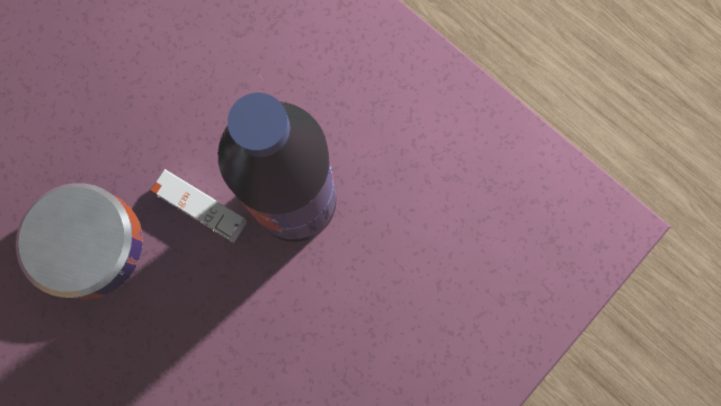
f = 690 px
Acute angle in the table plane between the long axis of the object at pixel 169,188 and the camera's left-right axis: 31°
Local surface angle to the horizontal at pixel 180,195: 0°
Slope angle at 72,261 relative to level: 0°
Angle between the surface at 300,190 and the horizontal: 65°
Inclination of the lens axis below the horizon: 79°
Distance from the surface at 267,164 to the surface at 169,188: 7 in
